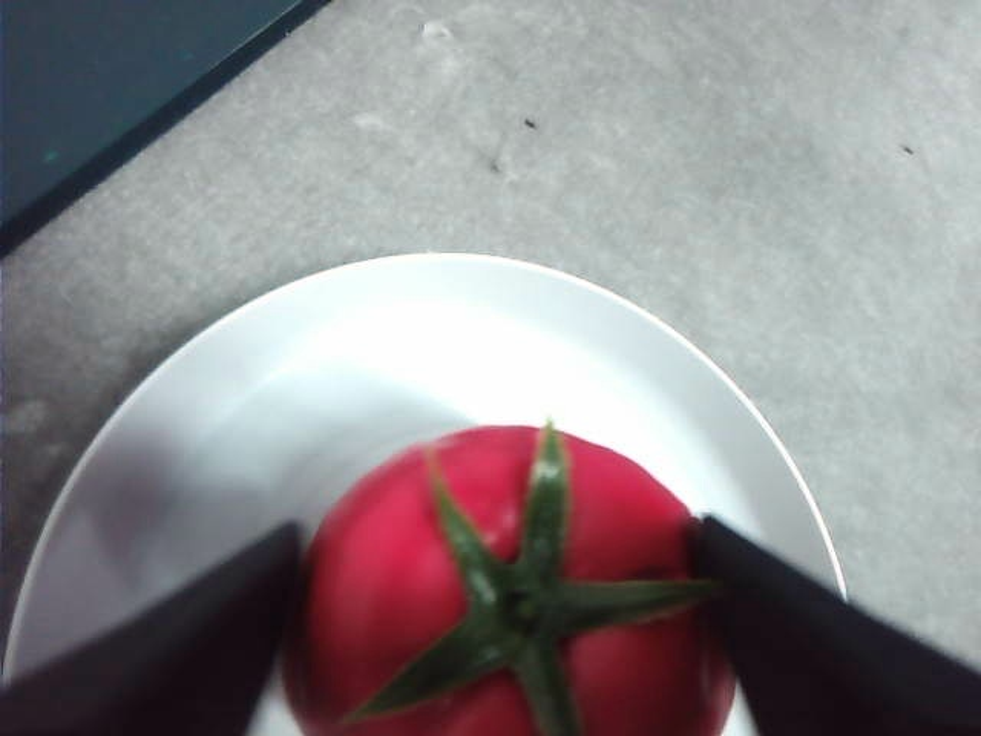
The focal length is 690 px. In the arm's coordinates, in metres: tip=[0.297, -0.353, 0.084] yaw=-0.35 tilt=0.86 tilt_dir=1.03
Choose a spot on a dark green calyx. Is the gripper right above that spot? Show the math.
Dark green calyx: at (524, 598)
Spot straight below the gripper: (507, 536)
Gap right in the image ≈ -0.001 m
Gap up in the image ≈ -0.013 m
Image right, in the arm's axes = (cos(yaw), sin(yaw)) = (cos(-0.35), sin(-0.35)) = (0.939, -0.343)
Image up, in the arm's axes = (-sin(yaw), cos(yaw)) = (0.343, 0.939)
Move = gap right * image right + gap up * image up = -0.001 * (0.939, -0.343) + (-0.013) * (0.343, 0.939) = (-0.005, -0.012) m
Goal = tip + move = (0.297, -0.353) + (-0.005, -0.012) = (0.292, -0.365) m
Distance to move = sqrt((-0.005)^2 + (-0.012)^2) = 0.013 m
Lined up (within 0.02 m)? 0.013 < 0.02, so yes
